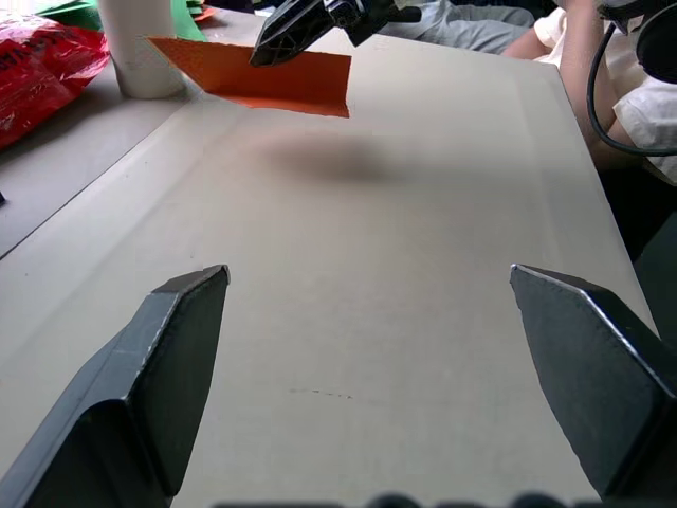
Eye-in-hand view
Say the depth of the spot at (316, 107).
14.3 inches
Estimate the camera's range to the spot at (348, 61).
13.1 inches
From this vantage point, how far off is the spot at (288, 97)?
14.2 inches
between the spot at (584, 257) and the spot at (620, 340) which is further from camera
the spot at (584, 257)
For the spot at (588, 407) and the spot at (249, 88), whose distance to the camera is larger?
the spot at (249, 88)
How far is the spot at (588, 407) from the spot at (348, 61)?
12.5 inches
